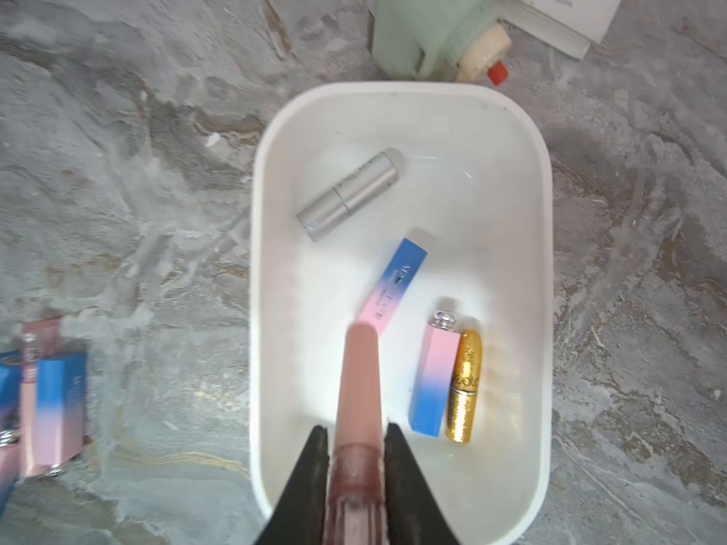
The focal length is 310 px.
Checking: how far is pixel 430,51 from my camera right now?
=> 17.2 cm
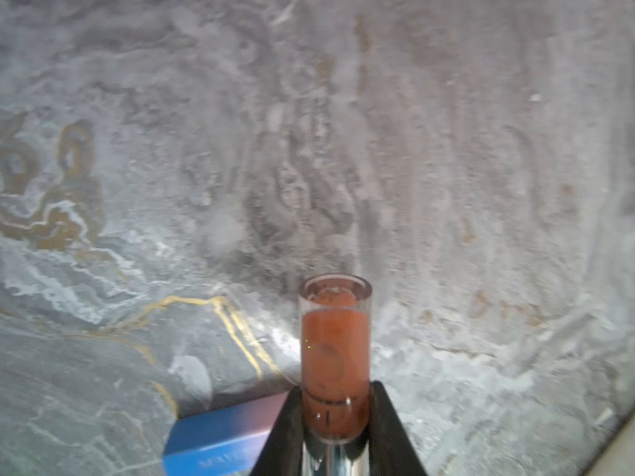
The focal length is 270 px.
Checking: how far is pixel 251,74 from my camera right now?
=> 10.1 cm
